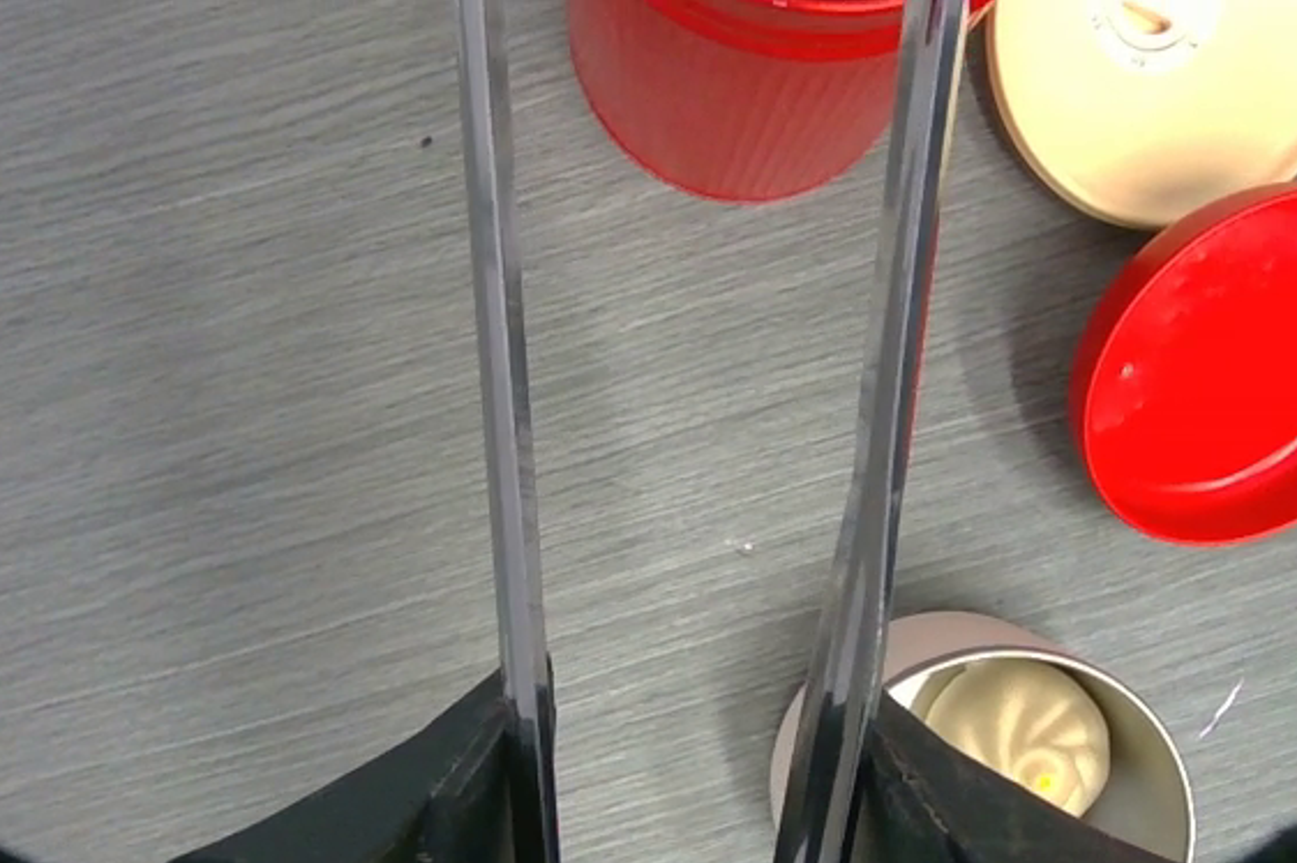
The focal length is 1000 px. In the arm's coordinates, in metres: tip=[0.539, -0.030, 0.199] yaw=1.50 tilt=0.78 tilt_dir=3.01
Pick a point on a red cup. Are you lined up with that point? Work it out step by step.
Red cup: pixel (737, 84)
Where the gripper would land if lowered vertically: (656, 562)
Gap right in the picture ≈ 0.015 m
Gap up in the picture ≈ 0.106 m
Picture right, in the arm's axes = (cos(yaw), sin(yaw)) = (cos(1.50), sin(1.50)) = (0.071, 0.997)
Picture up, in the arm's axes = (-sin(yaw), cos(yaw)) = (-0.997, 0.071)
Move = gap right * picture right + gap up * picture up = 0.015 * (0.071, 0.997) + 0.106 * (-0.997, 0.071) = (-0.105, 0.022) m
Target = tip + move = (0.539, -0.030) + (-0.105, 0.022) = (0.434, -0.008) m
Length of the move = sqrt((-0.105)^2 + 0.022^2) = 0.107 m
Lined up (within 0.02 m)? 0.107 >= 0.02, so no
